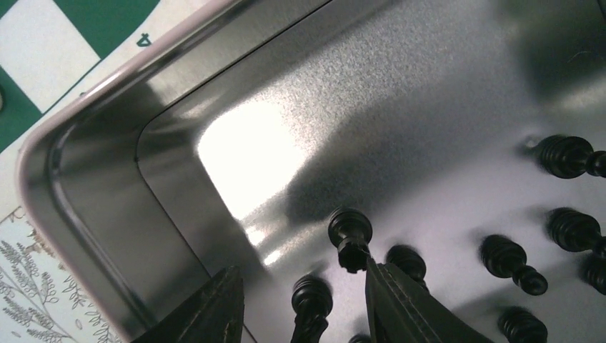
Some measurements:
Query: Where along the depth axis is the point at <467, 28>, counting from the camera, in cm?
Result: about 11.3 centimetres
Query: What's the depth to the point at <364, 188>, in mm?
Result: about 127 millimetres
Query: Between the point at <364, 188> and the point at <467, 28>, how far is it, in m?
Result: about 0.071 metres
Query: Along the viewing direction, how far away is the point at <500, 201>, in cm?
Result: about 12.4 centimetres
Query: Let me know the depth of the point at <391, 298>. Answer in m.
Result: about 0.074 metres
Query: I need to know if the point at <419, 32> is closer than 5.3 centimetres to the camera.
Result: nope
